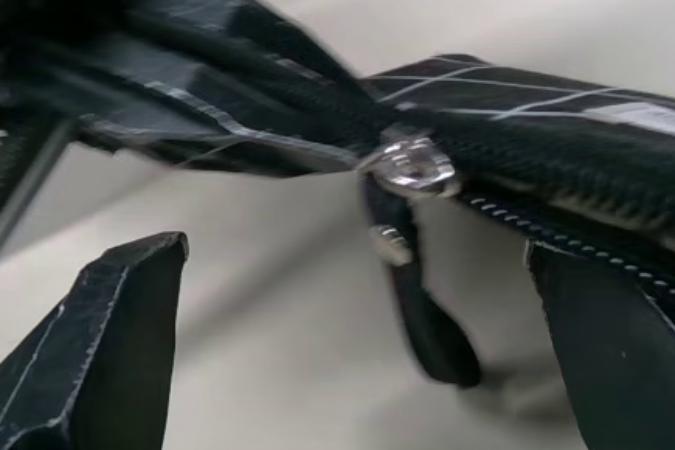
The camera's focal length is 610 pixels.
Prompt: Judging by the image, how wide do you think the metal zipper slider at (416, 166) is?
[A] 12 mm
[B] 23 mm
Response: [A]

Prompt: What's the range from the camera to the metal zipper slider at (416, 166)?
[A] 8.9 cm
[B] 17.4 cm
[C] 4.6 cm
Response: [A]

